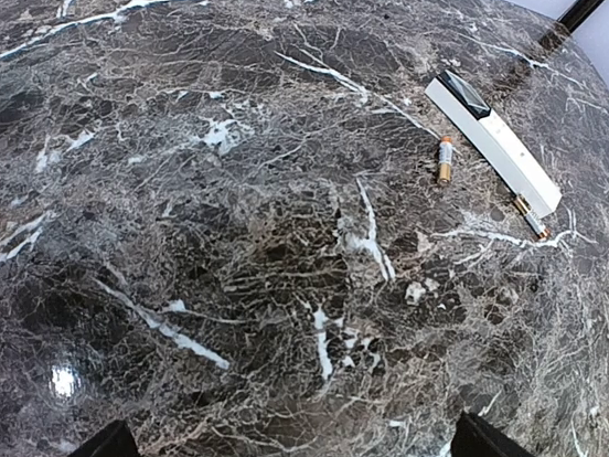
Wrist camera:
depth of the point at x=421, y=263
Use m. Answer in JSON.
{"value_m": 0.242}
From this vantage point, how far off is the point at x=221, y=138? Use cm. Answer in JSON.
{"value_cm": 23.5}
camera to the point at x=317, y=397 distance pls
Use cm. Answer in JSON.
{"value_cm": 19.1}
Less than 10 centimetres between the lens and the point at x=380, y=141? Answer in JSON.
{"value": false}
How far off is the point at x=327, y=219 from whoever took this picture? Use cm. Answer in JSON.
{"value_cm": 23.4}
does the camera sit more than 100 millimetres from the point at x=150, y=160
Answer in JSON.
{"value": true}
